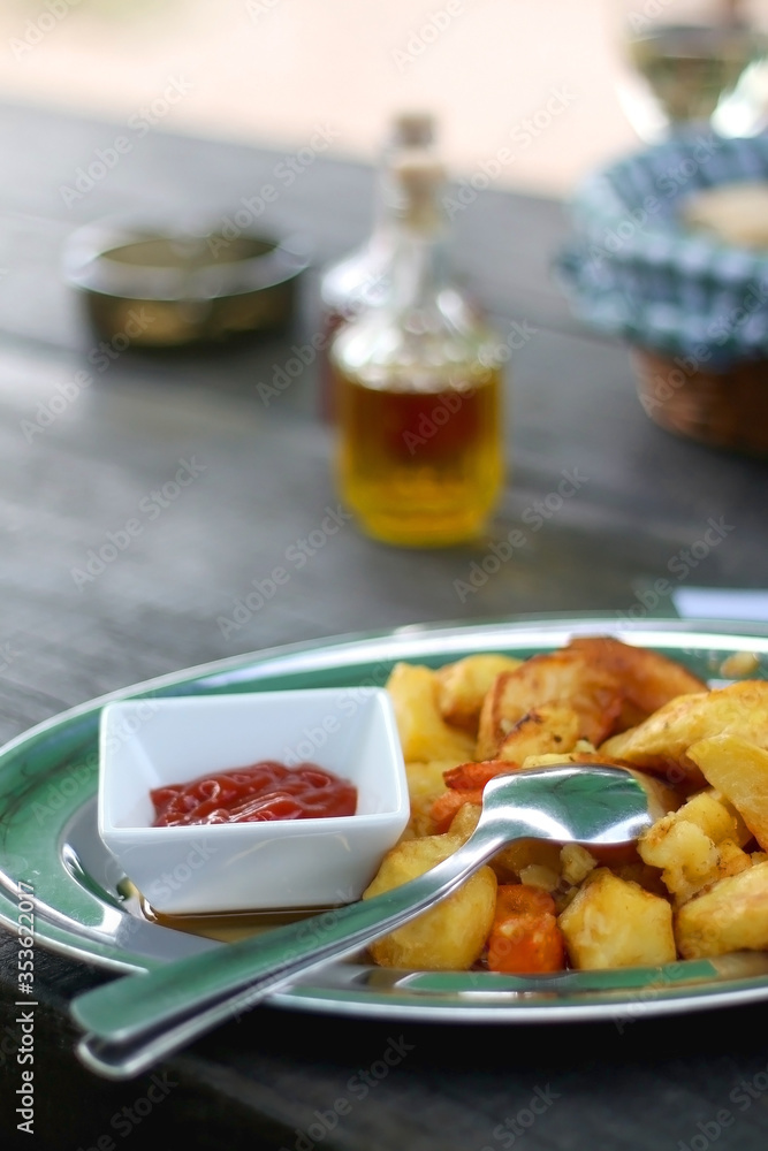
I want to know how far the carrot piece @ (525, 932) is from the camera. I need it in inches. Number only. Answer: 21.1
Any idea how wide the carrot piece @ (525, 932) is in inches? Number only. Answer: 0.9
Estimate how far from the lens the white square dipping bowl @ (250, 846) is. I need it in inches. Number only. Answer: 22.0
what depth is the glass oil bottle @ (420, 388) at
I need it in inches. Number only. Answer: 32.2
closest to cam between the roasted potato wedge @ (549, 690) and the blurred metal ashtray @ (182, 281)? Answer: roasted potato wedge
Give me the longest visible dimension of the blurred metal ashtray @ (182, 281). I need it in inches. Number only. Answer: 4.2
